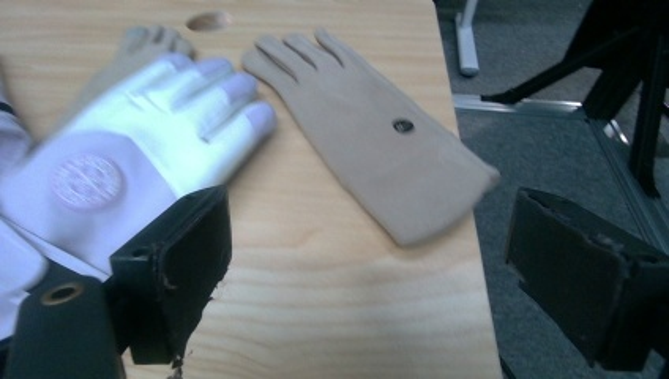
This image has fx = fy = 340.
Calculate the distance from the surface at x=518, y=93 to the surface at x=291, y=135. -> roughly 1158 millimetres
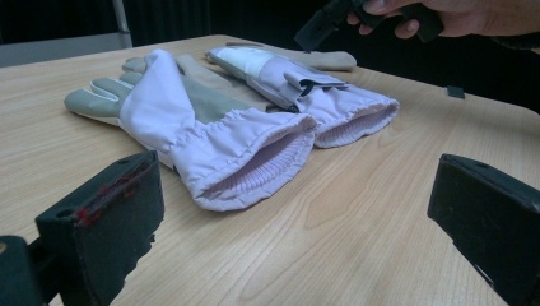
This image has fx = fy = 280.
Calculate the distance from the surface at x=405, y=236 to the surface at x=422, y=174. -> roughly 78 millimetres
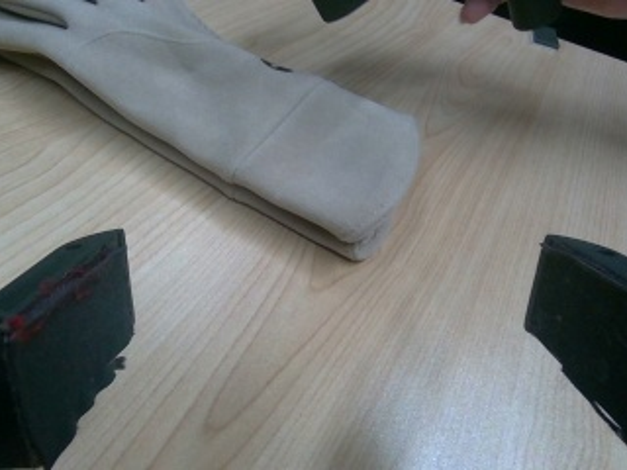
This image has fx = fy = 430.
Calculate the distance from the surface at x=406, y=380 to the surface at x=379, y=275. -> roughly 42 millimetres
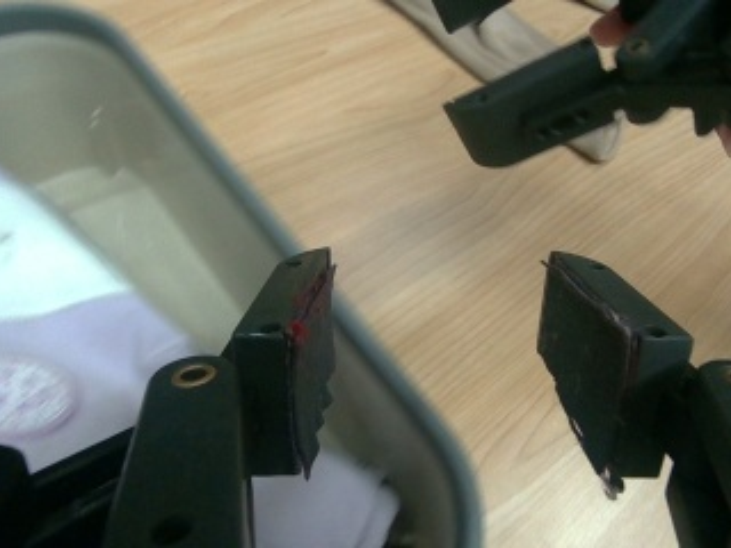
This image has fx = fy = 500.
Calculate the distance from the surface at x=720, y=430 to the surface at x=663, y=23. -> roughly 95 millimetres
